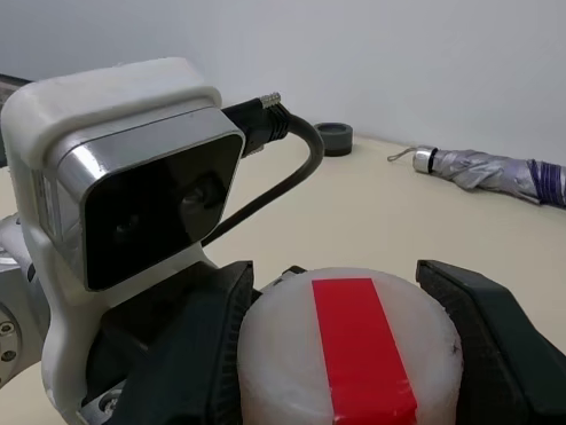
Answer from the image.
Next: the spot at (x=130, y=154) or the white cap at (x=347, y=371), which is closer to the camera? That would be the white cap at (x=347, y=371).
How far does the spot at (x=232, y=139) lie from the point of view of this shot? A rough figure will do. The depth is 113 millimetres.
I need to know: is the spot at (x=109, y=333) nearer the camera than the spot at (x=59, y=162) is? No.
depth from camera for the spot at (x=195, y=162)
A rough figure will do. That's 108 millimetres.
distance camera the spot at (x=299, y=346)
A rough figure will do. Depth: 74 millimetres.
